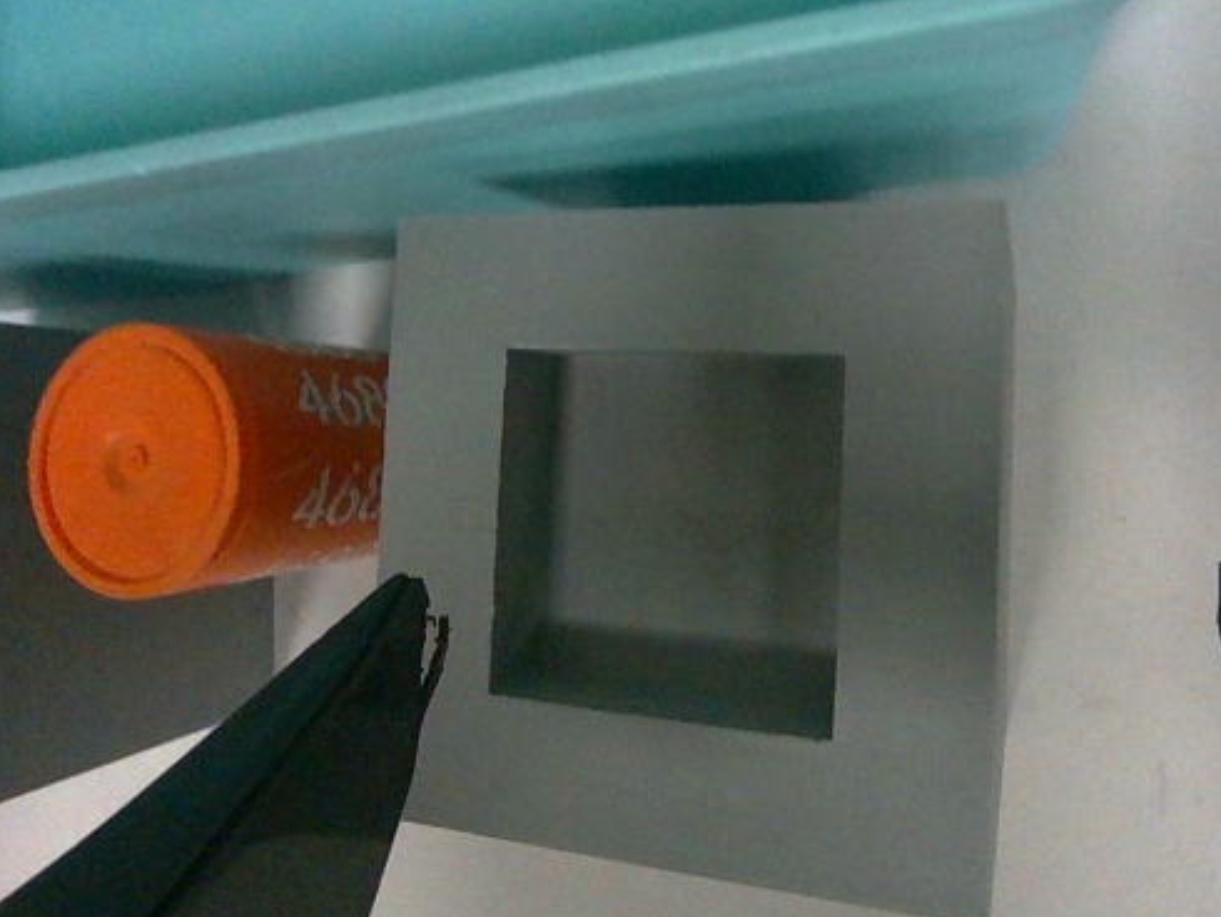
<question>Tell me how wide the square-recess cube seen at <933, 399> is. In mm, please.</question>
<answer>About 91 millimetres, judging by the image.</answer>
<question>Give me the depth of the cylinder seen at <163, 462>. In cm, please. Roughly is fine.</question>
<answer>Approximately 16 centimetres.</answer>
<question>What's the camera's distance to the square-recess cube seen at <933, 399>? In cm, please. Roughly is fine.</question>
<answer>It's roughly 13 centimetres from the lens.</answer>
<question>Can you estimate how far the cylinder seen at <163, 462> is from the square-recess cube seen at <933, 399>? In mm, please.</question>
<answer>Somewhere around 126 millimetres.</answer>
